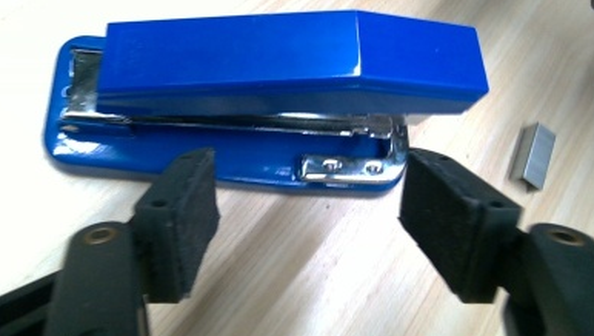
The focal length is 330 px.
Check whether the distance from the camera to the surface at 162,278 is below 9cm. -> yes
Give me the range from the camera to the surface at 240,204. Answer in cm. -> That's 12.5cm.
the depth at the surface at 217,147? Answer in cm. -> The surface at 217,147 sits about 12.2cm away.
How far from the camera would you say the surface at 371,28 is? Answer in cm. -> Looks like 9.0cm.
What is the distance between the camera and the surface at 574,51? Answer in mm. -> The camera is 219mm from the surface at 574,51.
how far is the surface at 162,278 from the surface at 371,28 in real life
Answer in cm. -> I'd say 8.0cm.
